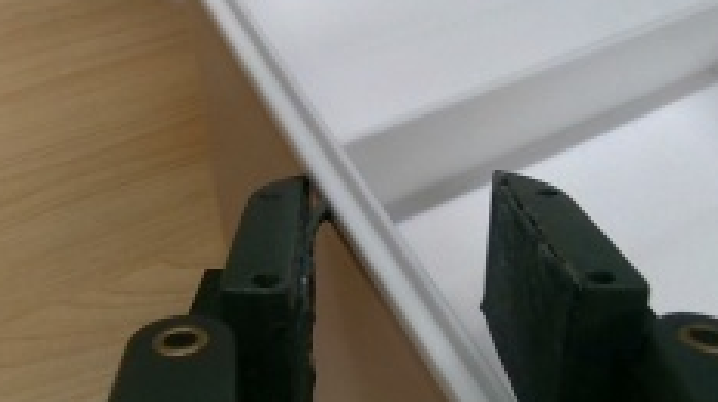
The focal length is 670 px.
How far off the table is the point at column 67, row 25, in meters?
Its height is 0.000 m.
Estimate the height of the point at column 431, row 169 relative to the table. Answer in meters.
It's 0.071 m up.
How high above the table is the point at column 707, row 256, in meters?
It's 0.064 m up.
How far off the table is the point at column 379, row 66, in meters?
It's 0.070 m up.
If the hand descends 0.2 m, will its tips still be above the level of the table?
No.
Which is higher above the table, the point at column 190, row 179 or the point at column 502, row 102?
It's the point at column 502, row 102.
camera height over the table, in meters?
It's 0.212 m up.
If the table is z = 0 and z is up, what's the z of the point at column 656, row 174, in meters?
It's 0.066 m up.
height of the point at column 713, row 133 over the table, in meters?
Its height is 0.068 m.
